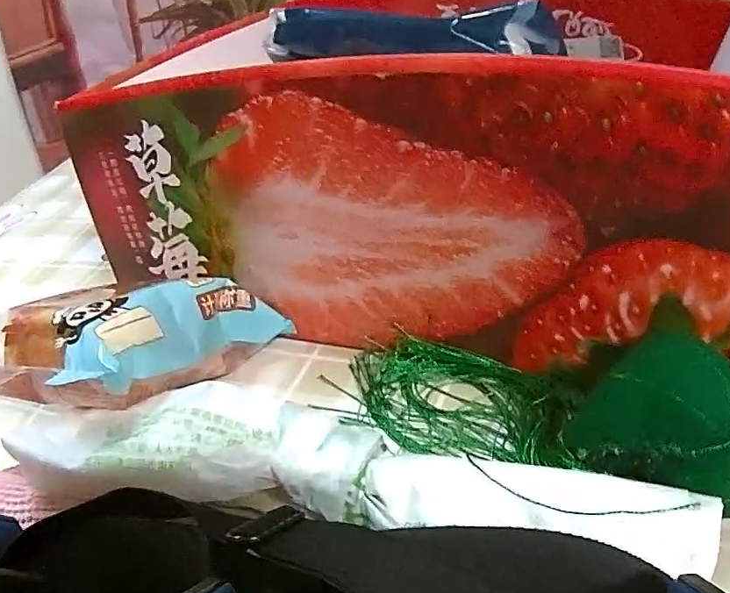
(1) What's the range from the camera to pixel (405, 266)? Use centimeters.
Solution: ~26.1 cm
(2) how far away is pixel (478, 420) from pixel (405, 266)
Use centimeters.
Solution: ~6.8 cm
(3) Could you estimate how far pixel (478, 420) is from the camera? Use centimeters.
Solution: ~24.9 cm
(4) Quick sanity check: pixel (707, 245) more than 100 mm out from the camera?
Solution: Yep
